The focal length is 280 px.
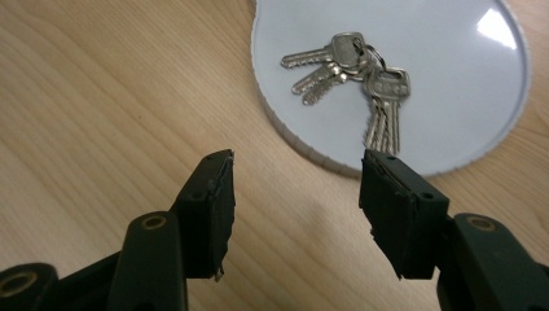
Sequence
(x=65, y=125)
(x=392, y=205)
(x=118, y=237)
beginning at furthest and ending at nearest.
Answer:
1. (x=65, y=125)
2. (x=118, y=237)
3. (x=392, y=205)

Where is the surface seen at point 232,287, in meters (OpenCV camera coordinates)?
(-0.022, 0.069, 0.148)

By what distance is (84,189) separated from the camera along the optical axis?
164mm

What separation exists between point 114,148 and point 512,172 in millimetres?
237

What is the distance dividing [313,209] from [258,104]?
7.3 cm

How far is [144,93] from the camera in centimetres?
18.1

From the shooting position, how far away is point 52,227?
158 millimetres

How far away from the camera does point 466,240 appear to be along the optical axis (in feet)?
0.199

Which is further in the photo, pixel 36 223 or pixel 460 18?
pixel 460 18

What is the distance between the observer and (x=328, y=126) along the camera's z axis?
0.158 meters

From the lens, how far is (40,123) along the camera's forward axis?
177 mm

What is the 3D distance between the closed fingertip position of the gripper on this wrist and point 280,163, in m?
0.054

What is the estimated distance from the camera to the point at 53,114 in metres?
0.179

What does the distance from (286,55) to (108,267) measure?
0.148m

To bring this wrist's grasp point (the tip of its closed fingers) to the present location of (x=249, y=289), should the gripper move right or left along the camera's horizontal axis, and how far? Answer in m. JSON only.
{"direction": "left", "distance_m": 0.022}

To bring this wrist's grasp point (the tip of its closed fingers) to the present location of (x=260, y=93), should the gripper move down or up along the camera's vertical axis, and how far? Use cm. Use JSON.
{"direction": "up", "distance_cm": 4.5}

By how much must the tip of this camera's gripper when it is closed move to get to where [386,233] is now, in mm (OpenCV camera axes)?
(24, 15, -30)

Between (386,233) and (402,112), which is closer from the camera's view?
(386,233)

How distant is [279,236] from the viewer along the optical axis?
154 millimetres

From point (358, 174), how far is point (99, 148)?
0.155m

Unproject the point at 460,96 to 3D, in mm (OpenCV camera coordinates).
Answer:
(110, -35, 164)

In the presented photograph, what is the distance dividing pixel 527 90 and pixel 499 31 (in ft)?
0.141

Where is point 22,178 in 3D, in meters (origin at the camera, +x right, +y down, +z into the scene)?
(-0.150, 0.013, 0.167)

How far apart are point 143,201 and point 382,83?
155 mm

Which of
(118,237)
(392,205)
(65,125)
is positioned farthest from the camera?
(65,125)

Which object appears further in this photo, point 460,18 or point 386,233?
point 460,18

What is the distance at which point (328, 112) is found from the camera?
0.161 metres
